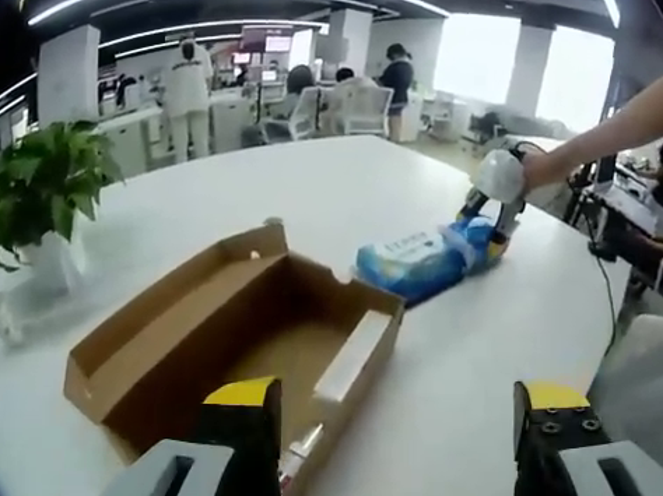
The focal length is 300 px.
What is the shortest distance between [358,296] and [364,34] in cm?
716.6

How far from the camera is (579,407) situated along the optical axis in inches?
2.40

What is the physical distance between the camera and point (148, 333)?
30.4 cm

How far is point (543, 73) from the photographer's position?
3344 millimetres

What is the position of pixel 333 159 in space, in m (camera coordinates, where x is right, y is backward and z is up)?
(0.000, -0.945, 0.287)

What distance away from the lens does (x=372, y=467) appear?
224mm

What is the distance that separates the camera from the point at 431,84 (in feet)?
16.687

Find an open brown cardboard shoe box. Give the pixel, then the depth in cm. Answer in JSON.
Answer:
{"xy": [245, 333], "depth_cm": 32.4}

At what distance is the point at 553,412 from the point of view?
64mm

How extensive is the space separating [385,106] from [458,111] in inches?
86.08

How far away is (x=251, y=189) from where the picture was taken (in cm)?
73.8

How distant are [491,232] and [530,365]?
23.8 centimetres

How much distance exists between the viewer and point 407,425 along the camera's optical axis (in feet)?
0.851

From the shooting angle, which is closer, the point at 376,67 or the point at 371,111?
the point at 371,111

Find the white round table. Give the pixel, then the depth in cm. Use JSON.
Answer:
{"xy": [490, 354], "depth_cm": 32.7}

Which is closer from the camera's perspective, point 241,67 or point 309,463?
point 309,463

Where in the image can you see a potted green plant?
[35,200]

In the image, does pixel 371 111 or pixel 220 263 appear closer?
pixel 220 263

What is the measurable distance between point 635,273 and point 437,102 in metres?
4.142

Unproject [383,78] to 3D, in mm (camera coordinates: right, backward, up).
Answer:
(530, -3062, 2003)
